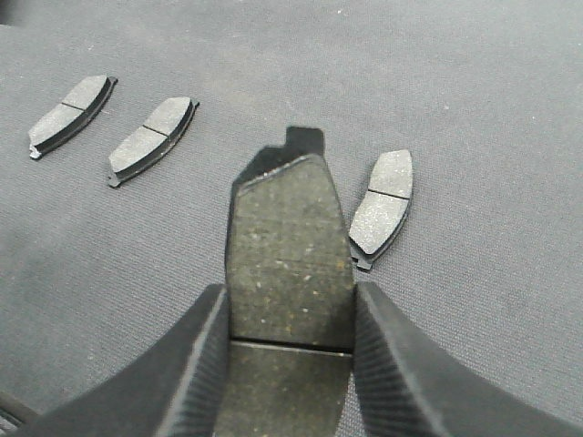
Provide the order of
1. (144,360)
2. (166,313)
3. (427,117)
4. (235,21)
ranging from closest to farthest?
(144,360) → (166,313) → (427,117) → (235,21)

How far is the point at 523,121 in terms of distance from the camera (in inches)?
15.38

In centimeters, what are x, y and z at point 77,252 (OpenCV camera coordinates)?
(-16.9, 3.9, 36.0)

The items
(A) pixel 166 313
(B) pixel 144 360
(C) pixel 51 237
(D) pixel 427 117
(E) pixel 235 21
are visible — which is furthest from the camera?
(E) pixel 235 21

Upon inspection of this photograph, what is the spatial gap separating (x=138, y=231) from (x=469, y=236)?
0.840 feet

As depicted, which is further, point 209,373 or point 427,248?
point 427,248

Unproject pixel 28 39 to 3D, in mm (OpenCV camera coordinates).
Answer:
(-306, -191, 530)

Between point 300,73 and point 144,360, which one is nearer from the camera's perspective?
point 144,360

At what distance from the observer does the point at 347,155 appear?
0.39 m

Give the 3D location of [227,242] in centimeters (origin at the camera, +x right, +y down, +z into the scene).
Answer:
(-1.8, 1.1, 12.4)

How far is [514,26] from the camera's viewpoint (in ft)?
1.52

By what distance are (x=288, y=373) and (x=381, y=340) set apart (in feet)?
0.11

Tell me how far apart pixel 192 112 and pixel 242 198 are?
13.28 inches

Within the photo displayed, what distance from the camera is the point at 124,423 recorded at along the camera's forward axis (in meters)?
0.06

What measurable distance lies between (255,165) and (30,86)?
0.46m

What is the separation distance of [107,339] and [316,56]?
1.067 feet

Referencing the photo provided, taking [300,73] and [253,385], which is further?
[300,73]

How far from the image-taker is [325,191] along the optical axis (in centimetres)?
11.4

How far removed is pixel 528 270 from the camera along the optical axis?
1.034ft

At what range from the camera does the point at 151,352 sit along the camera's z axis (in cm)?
8.3

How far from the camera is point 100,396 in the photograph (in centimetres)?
6.9

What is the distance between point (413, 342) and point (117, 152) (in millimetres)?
365

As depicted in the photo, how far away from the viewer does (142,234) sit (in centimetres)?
36.3
